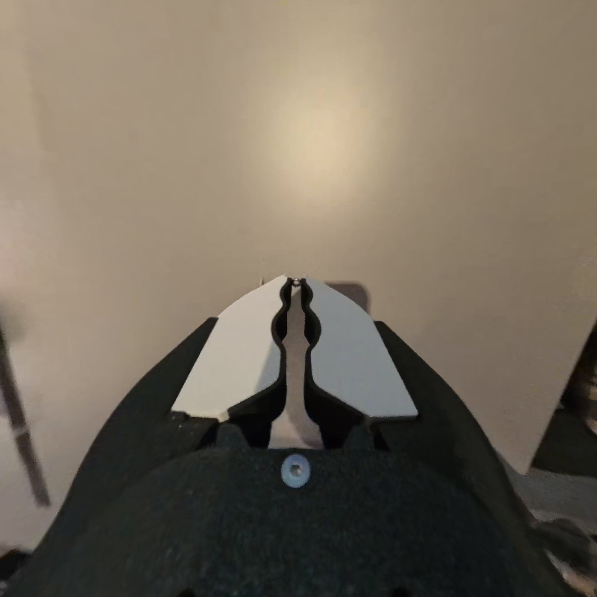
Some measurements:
additional distance the spot at <21, 401> beyond the spot at <270, 37> - 13 cm
the spot at <579, 433> camera range - 30 cm
the spot at <39, 293> distance to camera - 26 cm
estimated depth of the spot at <33, 113> - 21 cm
estimated depth of the spot at <94, 64> - 20 cm
camera range to the spot at <408, 187> - 20 cm
the spot at <579, 433> / the spot at <94, 64> distance - 61 cm
